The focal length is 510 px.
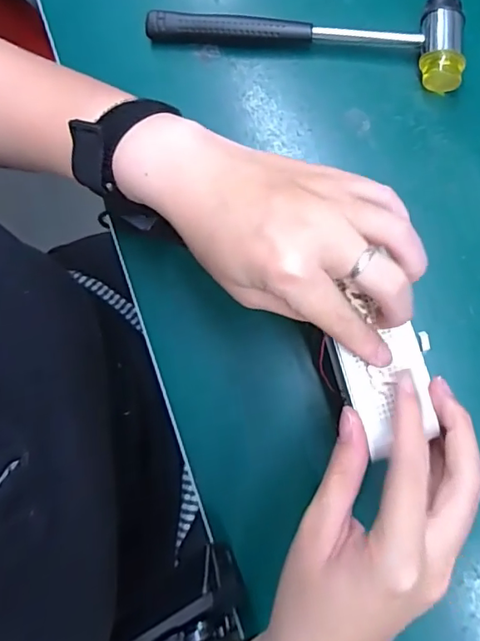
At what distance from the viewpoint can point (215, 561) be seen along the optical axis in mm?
312

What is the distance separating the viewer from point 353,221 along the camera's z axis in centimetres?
21.7

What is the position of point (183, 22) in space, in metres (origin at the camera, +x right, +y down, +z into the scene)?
(-0.048, -0.243, 0.376)

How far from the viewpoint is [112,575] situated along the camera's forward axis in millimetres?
290

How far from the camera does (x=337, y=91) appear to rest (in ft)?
1.214

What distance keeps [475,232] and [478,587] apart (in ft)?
0.740

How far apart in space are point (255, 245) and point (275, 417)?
6.71 inches

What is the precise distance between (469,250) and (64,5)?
397mm

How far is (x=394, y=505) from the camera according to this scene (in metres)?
0.234

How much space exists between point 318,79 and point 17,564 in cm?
34.0

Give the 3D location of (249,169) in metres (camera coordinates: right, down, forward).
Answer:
(0.005, -0.075, 0.238)

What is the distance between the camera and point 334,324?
0.234 metres

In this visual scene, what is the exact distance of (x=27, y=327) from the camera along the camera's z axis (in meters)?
0.255

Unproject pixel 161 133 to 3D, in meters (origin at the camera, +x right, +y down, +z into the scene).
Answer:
(-0.039, -0.099, 0.257)

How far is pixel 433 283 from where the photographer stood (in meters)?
0.355

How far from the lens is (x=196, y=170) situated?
0.799 ft
